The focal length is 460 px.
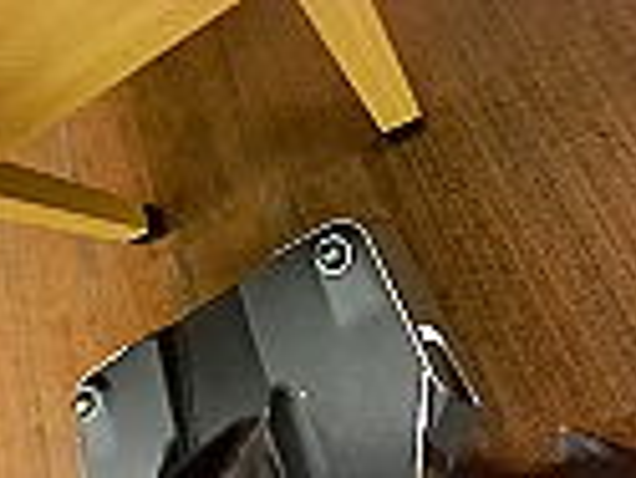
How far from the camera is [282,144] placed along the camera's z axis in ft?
3.460

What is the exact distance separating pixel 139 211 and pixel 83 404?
1.494 ft

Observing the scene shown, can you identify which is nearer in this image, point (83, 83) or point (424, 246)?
point (83, 83)

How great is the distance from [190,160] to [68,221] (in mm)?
330

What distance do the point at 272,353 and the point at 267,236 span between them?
0.408 metres

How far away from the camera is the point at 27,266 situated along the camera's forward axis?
4.782 feet

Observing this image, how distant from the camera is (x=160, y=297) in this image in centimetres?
117.9

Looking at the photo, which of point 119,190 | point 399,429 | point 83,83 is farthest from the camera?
point 119,190

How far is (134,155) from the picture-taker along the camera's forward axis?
4.216 feet

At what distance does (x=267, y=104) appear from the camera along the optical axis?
3.571 ft

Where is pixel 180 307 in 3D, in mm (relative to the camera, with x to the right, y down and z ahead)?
(-335, 169, 1143)

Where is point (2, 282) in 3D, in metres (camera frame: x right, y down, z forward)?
(-1.003, 0.138, 1.513)

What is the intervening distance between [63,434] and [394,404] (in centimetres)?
112.8

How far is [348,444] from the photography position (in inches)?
23.23

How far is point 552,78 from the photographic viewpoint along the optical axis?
2.623ft

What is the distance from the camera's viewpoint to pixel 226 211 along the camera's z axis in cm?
111.0

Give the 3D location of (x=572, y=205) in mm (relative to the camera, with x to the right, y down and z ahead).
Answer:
(434, -56, 763)

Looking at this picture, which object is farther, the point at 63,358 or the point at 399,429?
the point at 63,358

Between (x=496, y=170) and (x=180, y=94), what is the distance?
835 millimetres

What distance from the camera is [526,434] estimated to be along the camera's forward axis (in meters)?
0.761

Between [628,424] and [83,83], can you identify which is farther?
[628,424]

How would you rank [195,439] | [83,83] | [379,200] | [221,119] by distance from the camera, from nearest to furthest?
1. [83,83]
2. [195,439]
3. [379,200]
4. [221,119]

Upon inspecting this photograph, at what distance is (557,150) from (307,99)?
1.742 ft
